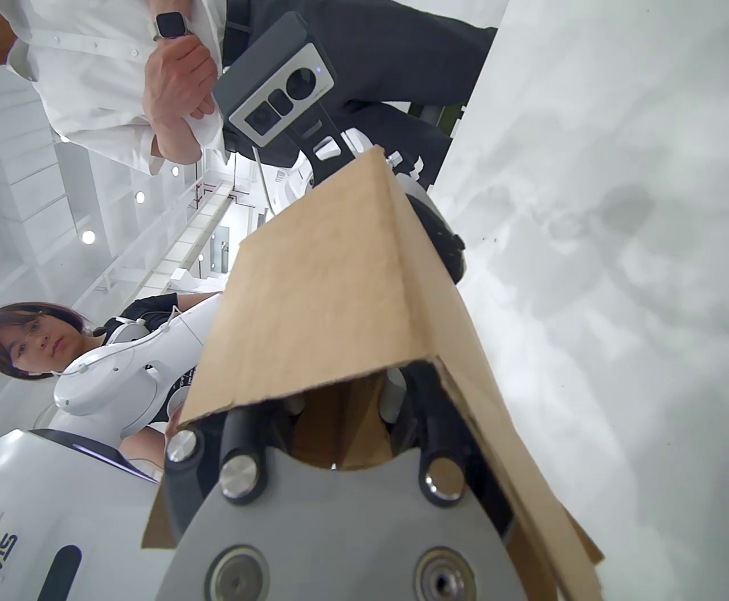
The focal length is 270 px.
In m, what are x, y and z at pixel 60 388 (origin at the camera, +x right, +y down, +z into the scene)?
(-0.413, 0.142, 0.350)

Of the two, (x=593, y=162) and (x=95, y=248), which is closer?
(x=593, y=162)

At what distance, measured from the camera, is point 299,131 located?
201 mm

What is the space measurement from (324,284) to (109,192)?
539.0cm

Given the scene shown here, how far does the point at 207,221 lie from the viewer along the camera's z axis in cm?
520.0

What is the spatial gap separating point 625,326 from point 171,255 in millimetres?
5911

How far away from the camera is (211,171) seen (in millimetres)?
5389

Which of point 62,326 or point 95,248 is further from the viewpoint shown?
point 95,248

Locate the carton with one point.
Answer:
[319, 307]

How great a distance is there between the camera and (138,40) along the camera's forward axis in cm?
38.7

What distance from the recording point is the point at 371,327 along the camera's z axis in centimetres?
6.6

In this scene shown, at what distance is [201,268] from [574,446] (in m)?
5.893

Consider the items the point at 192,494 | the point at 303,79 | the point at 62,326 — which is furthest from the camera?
the point at 62,326

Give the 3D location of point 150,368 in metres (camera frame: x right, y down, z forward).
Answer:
(-0.341, 0.134, 0.438)

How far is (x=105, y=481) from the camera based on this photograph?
28.5 cm

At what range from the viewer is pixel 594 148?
23.9 centimetres

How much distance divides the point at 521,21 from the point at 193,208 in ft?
20.345

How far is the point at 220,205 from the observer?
5273 mm
